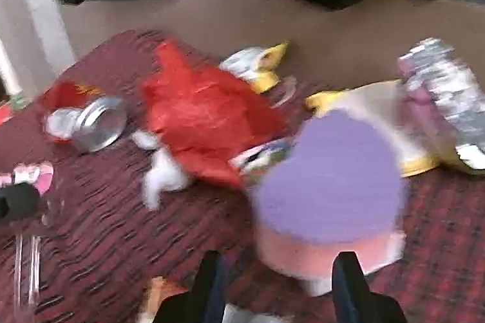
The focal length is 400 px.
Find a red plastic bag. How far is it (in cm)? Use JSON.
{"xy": [207, 115], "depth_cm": 22.3}
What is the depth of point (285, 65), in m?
0.398
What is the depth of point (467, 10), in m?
0.247
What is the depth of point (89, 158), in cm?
33.7
